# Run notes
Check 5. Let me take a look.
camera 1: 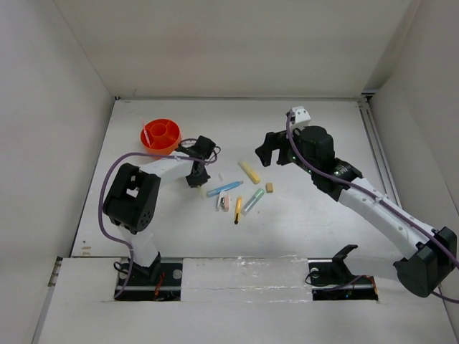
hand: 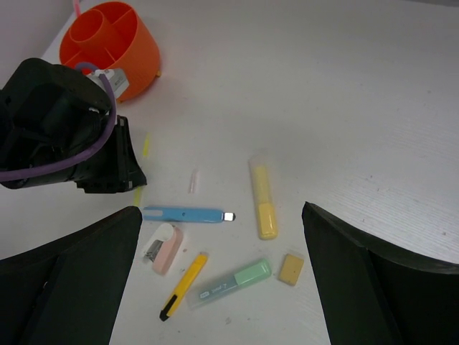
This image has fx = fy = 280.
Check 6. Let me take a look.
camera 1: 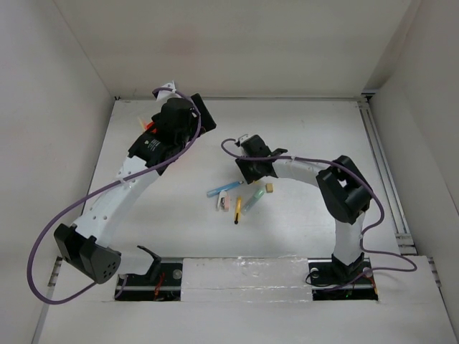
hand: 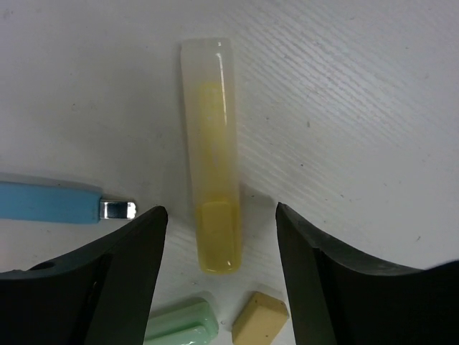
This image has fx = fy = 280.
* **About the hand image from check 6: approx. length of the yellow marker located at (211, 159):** 4.6 inches
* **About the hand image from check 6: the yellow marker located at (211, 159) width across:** 1.0 inches
